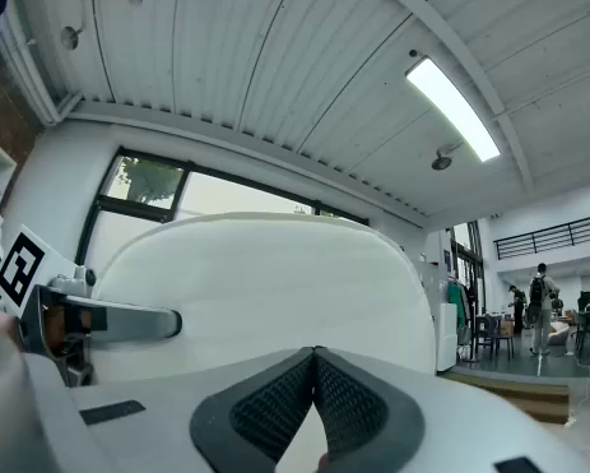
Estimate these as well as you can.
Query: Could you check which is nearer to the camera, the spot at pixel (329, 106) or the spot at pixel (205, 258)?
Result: the spot at pixel (205, 258)
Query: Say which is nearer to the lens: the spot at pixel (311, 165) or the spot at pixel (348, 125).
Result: the spot at pixel (348, 125)
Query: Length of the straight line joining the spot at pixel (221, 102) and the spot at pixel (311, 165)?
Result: 119 centimeters
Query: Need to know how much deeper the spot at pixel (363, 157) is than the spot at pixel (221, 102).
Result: 47 centimeters
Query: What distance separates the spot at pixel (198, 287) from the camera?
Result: 18 centimeters
